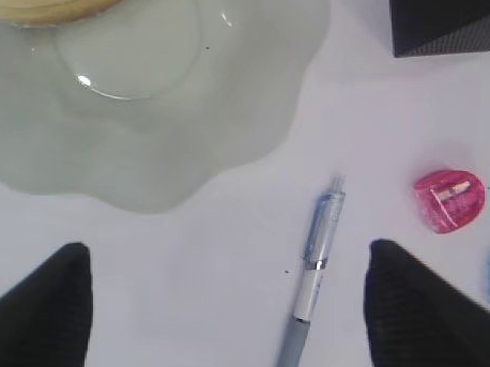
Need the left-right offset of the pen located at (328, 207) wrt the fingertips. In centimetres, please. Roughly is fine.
7 centimetres right
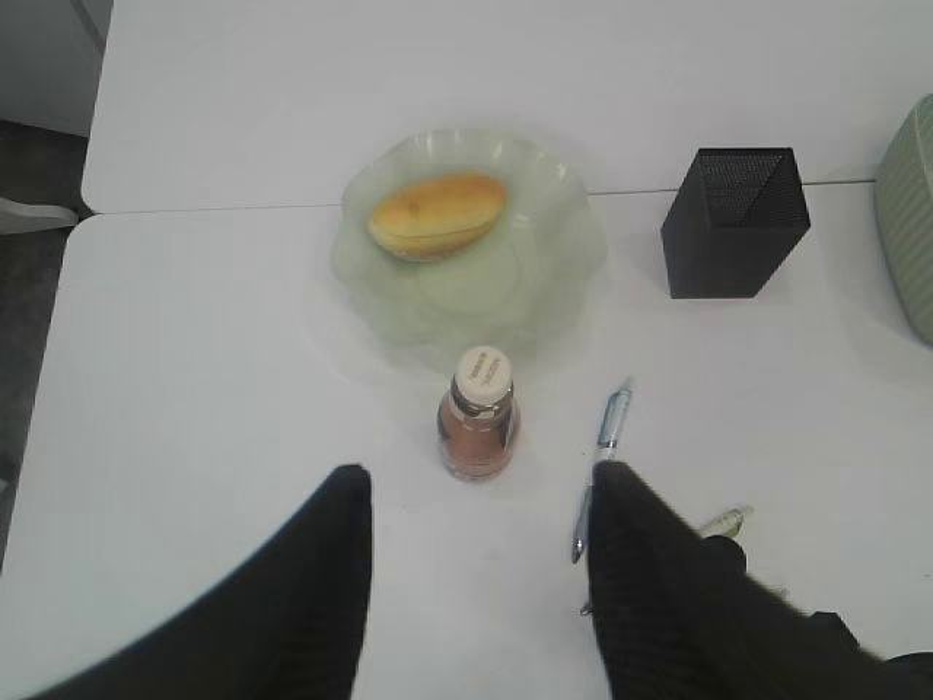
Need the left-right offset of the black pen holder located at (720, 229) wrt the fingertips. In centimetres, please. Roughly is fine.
18 centimetres right
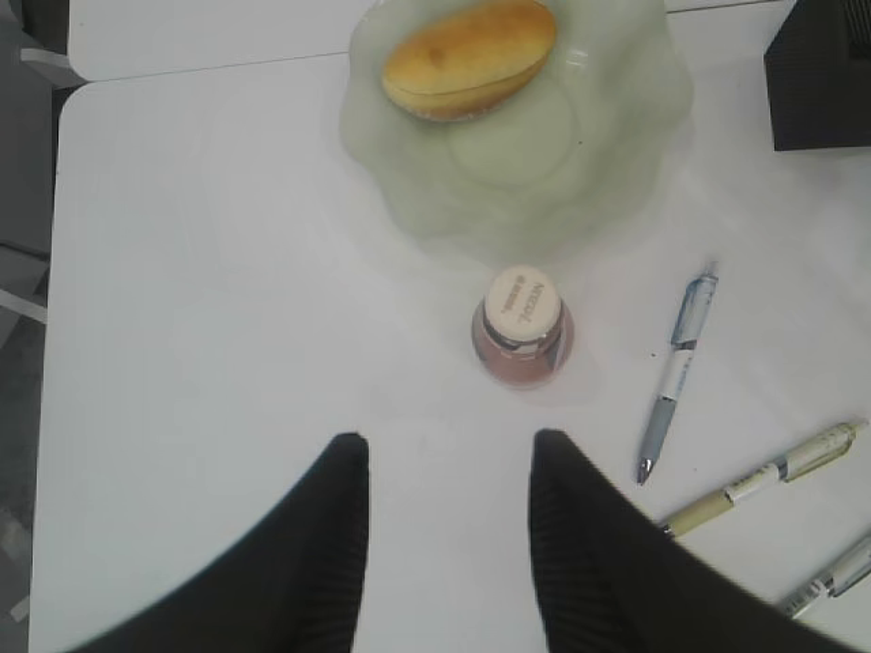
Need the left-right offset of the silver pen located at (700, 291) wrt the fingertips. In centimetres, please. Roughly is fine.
16 centimetres right
